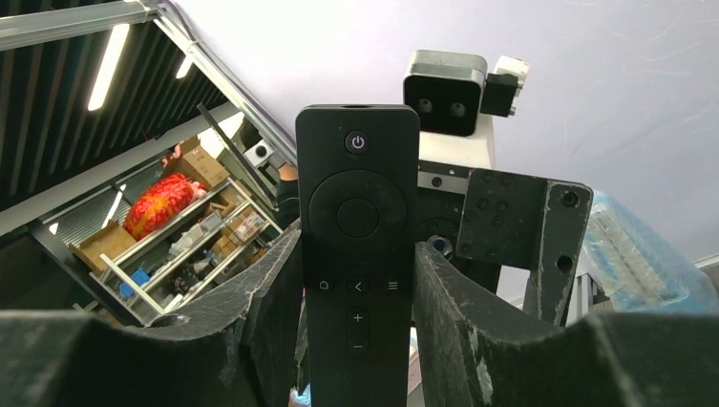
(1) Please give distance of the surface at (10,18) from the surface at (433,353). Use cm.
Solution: The distance is about 85.7 centimeters.
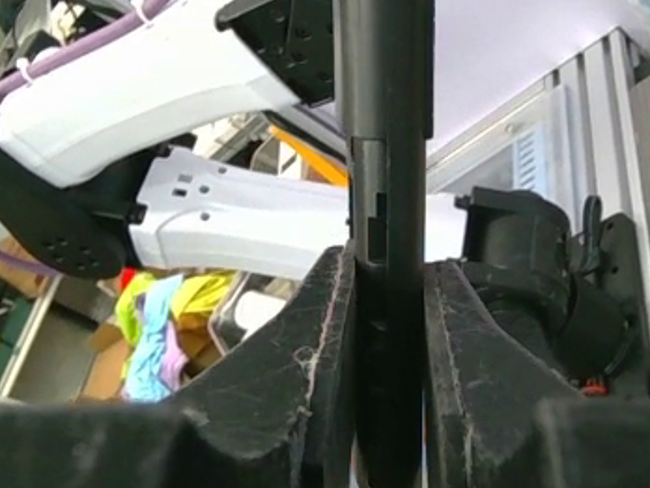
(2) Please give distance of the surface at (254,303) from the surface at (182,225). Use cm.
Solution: The distance is about 50.1 centimeters.
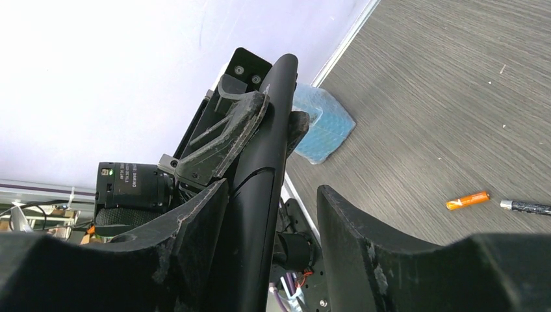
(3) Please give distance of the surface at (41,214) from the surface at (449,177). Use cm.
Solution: The distance is about 74.0 centimeters.
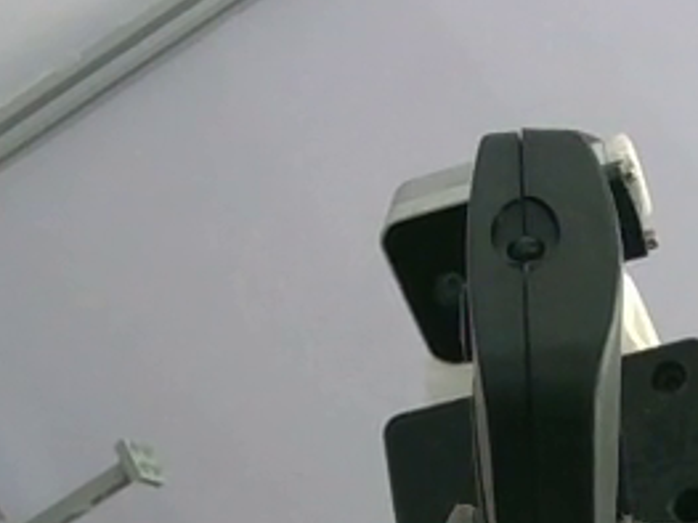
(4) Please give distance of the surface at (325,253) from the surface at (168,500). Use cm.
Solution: The distance is about 23.4 centimeters.
